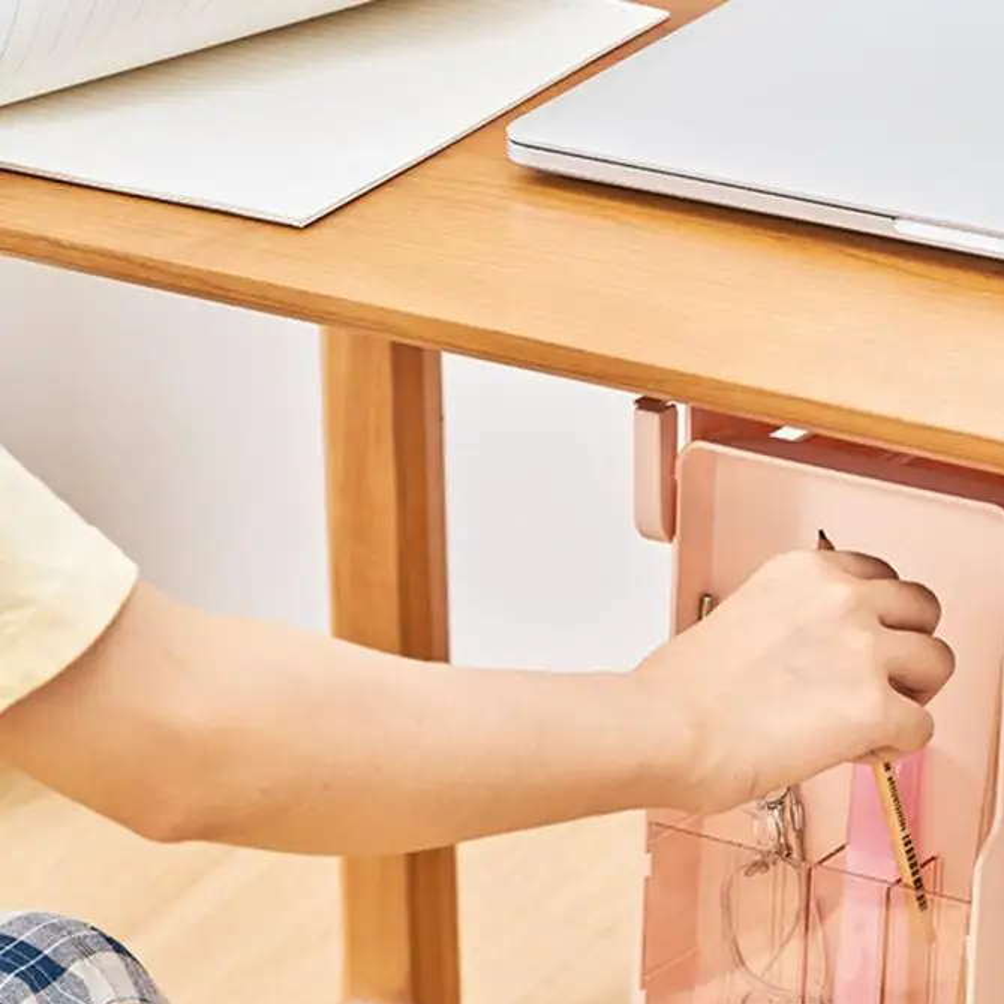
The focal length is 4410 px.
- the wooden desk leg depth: 2.2 m
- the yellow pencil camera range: 1.6 m
